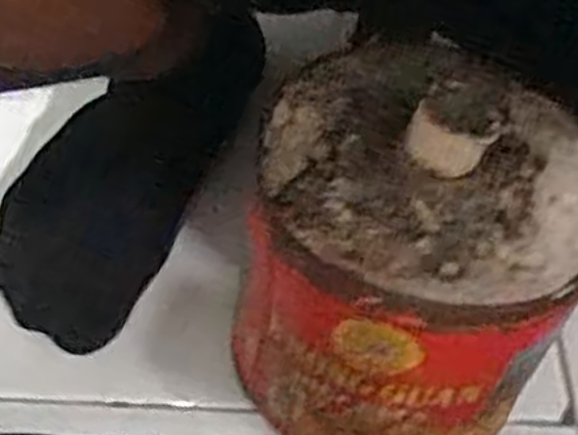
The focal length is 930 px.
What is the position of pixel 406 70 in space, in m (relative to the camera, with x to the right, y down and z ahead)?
(0.052, -0.065, 0.412)

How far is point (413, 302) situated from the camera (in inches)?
13.70

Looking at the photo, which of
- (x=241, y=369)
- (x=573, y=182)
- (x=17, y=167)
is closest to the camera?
(x=573, y=182)

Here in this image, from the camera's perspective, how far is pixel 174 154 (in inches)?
21.31

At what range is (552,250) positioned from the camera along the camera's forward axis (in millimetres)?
365

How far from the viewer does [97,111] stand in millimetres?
556

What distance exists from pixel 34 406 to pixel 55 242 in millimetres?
94

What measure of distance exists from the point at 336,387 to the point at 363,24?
0.171 metres

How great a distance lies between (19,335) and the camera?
0.487m

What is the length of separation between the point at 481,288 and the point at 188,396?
0.603 ft

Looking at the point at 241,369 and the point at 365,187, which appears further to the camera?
the point at 241,369

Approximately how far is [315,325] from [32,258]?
8.13 inches

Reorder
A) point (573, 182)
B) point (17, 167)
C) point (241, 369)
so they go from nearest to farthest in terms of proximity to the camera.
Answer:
point (573, 182) → point (241, 369) → point (17, 167)

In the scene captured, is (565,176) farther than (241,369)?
No

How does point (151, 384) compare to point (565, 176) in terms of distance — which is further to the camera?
point (151, 384)

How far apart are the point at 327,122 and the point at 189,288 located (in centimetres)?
16.0

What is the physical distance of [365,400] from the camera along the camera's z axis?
40.0cm

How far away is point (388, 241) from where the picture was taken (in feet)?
1.177

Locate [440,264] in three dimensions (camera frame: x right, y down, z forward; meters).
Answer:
(0.057, 0.018, 0.356)

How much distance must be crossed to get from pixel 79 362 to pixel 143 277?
0.195ft

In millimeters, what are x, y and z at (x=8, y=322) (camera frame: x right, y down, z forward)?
(-150, 56, 490)

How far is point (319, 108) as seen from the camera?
0.391 meters

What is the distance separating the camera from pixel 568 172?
15.50 inches
